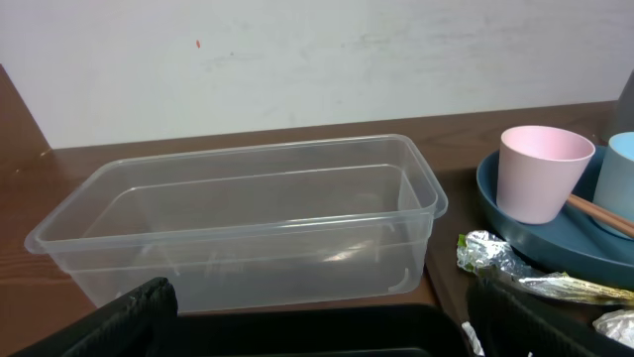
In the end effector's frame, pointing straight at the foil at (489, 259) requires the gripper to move down.
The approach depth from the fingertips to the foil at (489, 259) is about 6.1 in.
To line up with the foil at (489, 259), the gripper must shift right.
